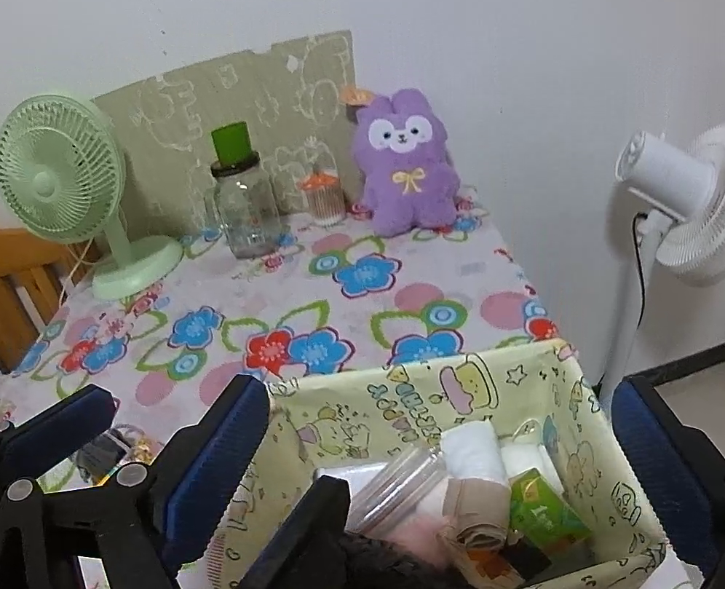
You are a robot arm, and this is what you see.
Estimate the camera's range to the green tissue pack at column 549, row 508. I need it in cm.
20.8
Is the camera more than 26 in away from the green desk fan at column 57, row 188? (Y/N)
N.
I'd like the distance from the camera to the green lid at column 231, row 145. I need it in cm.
55.7
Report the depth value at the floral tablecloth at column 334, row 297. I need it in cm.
51.5
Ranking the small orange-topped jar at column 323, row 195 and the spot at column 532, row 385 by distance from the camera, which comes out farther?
small orange-topped jar at column 323, row 195
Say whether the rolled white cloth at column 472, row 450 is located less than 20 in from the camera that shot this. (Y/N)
Y.
